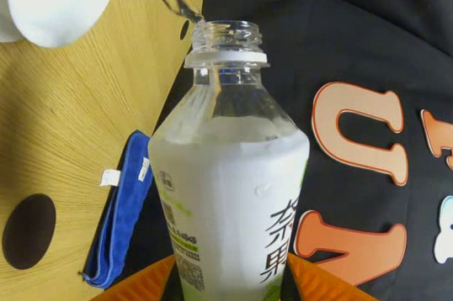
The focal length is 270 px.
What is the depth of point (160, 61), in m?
0.519
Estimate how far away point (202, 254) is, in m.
0.091
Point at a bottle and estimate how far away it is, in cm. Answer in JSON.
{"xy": [228, 147], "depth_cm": 7.8}
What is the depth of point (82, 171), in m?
0.310
